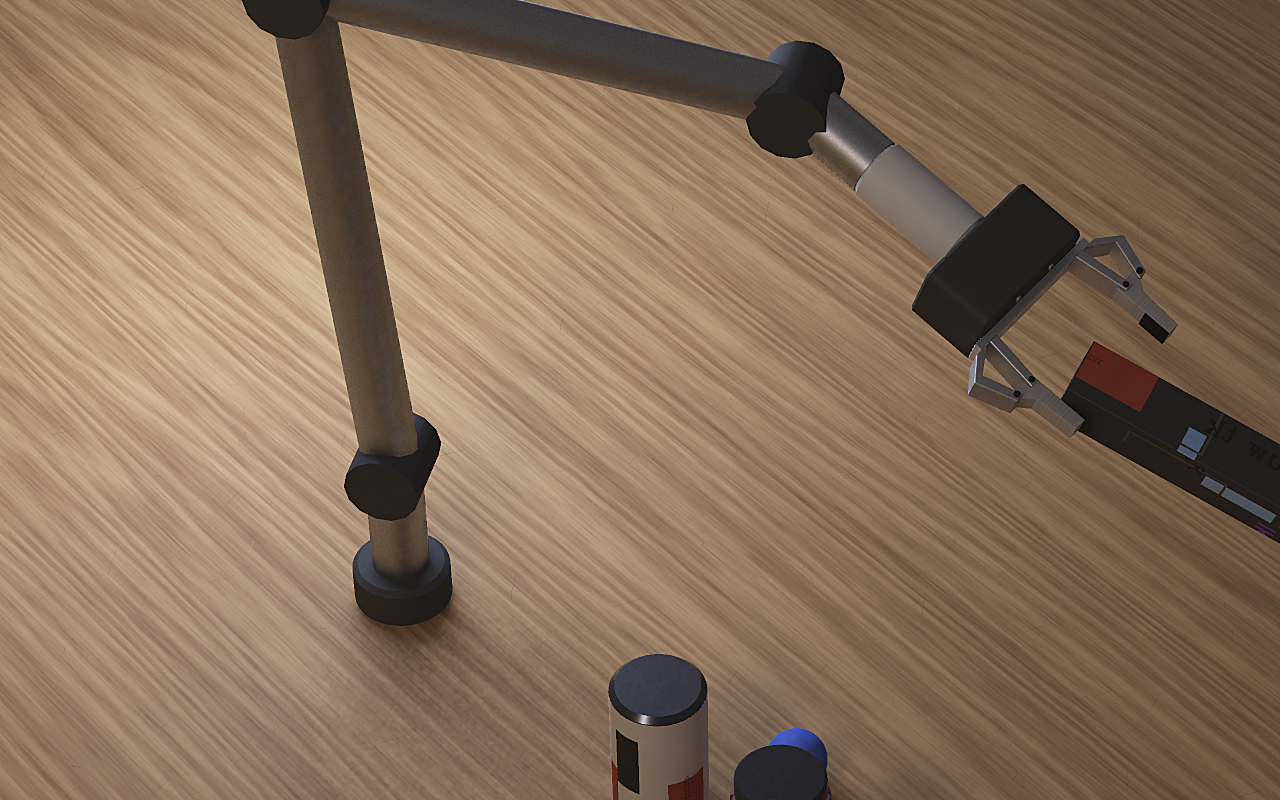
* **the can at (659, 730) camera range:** 2.62 m
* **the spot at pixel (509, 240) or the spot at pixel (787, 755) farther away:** The spot at pixel (509, 240)
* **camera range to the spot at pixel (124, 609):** 2.88 m
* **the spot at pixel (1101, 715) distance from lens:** 2.78 m
